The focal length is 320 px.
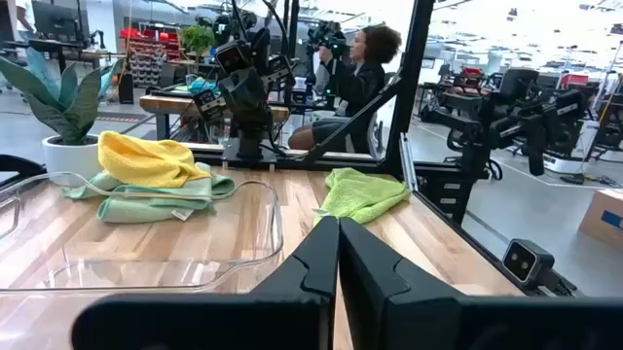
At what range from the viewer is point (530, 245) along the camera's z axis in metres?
0.414

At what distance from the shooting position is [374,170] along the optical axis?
0.814m

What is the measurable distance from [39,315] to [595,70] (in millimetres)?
5966

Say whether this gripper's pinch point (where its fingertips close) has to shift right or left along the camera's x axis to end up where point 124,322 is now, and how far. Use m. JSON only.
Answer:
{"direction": "left", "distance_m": 0.031}

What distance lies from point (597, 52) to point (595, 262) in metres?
3.574

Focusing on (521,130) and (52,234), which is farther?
(521,130)

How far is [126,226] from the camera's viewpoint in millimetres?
456

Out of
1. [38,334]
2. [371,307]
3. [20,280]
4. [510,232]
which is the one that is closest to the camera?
[371,307]

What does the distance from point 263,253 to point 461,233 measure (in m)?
0.344

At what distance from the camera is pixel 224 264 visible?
1.300 ft

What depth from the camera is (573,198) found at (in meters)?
3.621

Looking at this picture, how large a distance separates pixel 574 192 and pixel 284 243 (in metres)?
4.662

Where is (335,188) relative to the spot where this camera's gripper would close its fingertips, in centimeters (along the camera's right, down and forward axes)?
(3.2, 0.1, 49.9)

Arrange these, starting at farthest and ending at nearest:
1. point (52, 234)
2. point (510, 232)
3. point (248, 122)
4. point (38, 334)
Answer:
point (510, 232) > point (248, 122) > point (52, 234) > point (38, 334)

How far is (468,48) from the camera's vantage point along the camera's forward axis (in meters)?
4.605

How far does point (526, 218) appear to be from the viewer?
2.971 m

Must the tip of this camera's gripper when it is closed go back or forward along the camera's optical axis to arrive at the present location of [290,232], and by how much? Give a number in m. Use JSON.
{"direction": "forward", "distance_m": 0.380}

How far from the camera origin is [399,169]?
80.6 centimetres

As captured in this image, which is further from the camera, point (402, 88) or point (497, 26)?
point (497, 26)

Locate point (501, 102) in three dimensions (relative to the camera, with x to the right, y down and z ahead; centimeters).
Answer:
(46.8, -18.8, 77.9)

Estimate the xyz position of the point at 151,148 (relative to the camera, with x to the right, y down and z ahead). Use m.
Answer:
(-0.272, -0.050, 0.526)

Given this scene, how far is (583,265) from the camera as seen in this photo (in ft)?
7.473

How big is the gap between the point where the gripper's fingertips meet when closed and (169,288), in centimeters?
30.7

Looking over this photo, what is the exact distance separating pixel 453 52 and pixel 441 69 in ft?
0.900

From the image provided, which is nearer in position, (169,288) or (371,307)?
(371,307)

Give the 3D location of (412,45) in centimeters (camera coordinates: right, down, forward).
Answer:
(22.3, -30.0, 70.8)

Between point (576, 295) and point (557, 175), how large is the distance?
5.092 m
